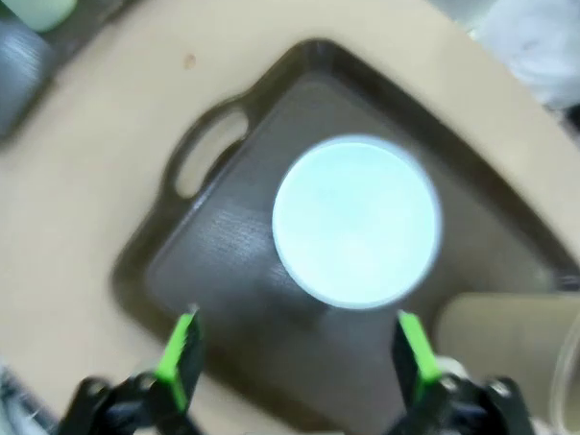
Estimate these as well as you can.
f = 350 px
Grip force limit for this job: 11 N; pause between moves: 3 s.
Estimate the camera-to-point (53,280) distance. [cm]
From where the picture was taken, point (53,280) is about 25.7 centimetres away.
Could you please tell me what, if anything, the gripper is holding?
The gripper's fingers are open and don't appear to be holding anything.
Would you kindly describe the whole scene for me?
A dark tray with a cut-out handle rests on a beige surface, with a pale, round blue-green item on it. A brownish, cup-like object is at the lower right, and other items are partly visible around the edges. Two gripper fingers with bright green parts reach in from the bottom.
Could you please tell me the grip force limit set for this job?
The grip force limit is 11 N.
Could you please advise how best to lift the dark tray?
Keep it level, using its handles.
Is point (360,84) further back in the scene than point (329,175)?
yes
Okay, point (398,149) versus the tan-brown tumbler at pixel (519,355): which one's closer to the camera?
Between point (398,149) and the tan-brown tumbler at pixel (519,355), the one closer to the camera is the tan-brown tumbler at pixel (519,355).
